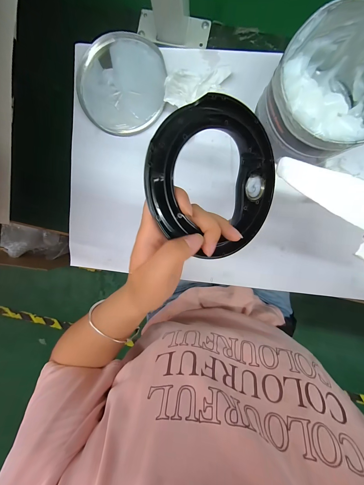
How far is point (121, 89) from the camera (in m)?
0.294
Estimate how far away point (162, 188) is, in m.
0.180
